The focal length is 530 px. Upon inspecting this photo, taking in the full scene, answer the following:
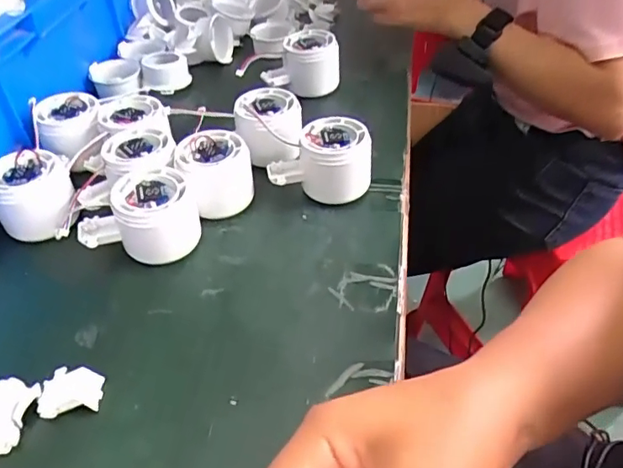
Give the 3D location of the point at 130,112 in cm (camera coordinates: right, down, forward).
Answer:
(-15.6, -10.5, 46.1)

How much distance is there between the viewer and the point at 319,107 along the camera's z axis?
0.57 m

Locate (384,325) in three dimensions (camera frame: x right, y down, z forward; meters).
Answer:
(0.048, 0.060, 0.348)

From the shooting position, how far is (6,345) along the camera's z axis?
40.3cm

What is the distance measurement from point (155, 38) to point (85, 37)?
0.290 feet

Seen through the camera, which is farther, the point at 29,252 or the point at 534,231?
the point at 534,231

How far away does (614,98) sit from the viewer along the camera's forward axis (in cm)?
53.6

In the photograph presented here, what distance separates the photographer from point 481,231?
77.9 centimetres

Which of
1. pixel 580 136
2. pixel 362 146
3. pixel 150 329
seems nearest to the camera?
pixel 150 329

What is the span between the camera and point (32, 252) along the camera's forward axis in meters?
0.42

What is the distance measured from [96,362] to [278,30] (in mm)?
459

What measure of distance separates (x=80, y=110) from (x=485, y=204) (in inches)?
21.32

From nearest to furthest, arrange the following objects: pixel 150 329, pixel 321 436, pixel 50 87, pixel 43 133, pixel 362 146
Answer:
pixel 321 436 → pixel 150 329 → pixel 362 146 → pixel 43 133 → pixel 50 87

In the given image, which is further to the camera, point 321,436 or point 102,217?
point 102,217

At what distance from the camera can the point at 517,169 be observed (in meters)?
0.74

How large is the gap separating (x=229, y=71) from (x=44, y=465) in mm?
482

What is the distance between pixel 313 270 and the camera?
38.7 cm

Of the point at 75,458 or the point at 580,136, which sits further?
the point at 580,136

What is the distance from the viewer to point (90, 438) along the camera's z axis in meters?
0.30

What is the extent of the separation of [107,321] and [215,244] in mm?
94

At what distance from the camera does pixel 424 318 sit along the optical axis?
1.21 metres

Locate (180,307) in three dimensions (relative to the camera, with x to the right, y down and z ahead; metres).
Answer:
(-0.091, 0.051, 0.370)

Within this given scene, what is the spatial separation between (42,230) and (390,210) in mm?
272
